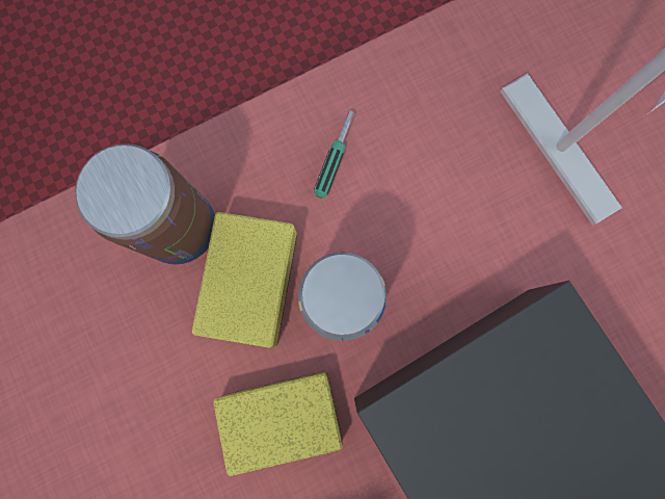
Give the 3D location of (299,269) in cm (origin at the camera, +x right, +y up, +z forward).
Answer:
(-3.2, -2.0, 53.8)

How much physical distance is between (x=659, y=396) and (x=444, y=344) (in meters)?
0.207

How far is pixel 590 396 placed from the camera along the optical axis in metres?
0.422

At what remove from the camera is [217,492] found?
0.509 metres

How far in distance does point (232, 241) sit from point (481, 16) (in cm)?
34.5

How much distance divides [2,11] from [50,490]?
4.159 feet

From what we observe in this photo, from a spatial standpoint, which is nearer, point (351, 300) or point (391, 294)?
point (351, 300)

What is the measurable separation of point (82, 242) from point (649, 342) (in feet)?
1.807

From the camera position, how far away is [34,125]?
129.9cm

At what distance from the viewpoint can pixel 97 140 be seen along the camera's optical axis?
1291 mm

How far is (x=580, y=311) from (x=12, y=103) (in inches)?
52.90

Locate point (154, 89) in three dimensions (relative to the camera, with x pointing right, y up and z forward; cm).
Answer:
(-41.8, 37.4, 130.7)

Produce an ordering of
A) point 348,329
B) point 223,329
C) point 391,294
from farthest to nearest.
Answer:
point 391,294 > point 223,329 > point 348,329

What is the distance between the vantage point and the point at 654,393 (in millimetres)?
516

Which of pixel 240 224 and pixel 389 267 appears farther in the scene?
pixel 389 267

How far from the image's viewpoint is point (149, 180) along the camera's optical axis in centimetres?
40.4

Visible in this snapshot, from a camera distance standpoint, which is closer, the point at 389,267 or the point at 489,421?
the point at 489,421

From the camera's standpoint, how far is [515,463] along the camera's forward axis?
0.416 metres

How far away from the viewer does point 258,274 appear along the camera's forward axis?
497 mm

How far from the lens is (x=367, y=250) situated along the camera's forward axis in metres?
0.540

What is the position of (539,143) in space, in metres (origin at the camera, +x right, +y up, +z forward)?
(0.203, 0.103, 0.545)

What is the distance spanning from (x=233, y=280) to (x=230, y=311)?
28mm

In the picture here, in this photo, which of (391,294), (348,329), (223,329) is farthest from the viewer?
(391,294)
